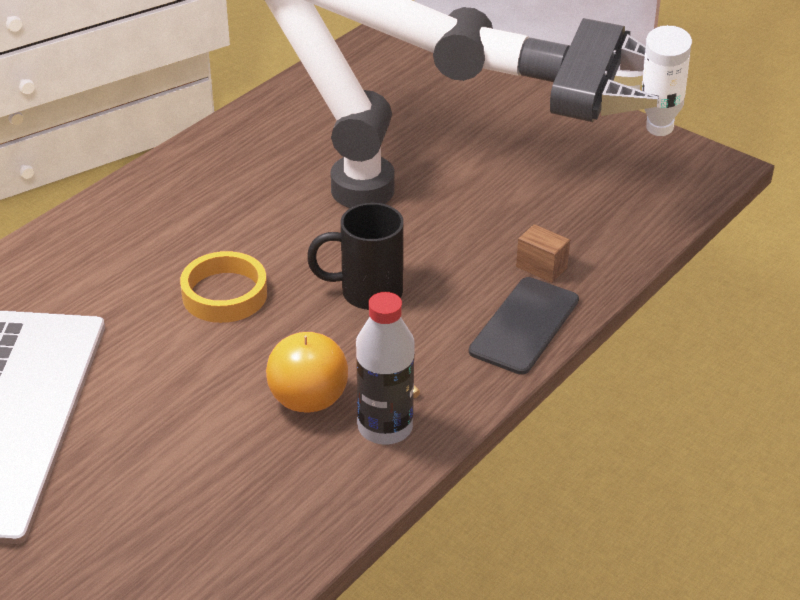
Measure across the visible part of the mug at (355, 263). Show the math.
Physical span ≈ 10.8 cm
Endpoints: (355, 206), (355, 306)
Span in pixels = 306 - 206 = 100 px
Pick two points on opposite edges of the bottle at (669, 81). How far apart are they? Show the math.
Physical span ≈ 4.5 cm
Endpoints: (643, 78), (686, 83)
Span in pixels = √((686 - 643)² + (83 - 78)²) = 43 px
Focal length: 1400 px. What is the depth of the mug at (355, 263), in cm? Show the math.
Distance = focal length · physical span / span in pixels = 1400 · 10.8 / 100 = 151.2 cm
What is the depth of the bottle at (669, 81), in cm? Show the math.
Distance = focal length · physical span / span in pixels = 1400 · 4.5 / 43 = 146.5 cm
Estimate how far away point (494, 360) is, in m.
1.450
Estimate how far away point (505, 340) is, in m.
1.473
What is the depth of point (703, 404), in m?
2.414
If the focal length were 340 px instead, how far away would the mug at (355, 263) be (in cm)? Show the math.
Distance = focal length · physical span / span in pixels = 340 · 10.8 / 100 = 36.7 cm
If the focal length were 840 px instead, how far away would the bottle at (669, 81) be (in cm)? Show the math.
Distance = focal length · physical span / span in pixels = 840 · 4.5 / 43 = 87.9 cm
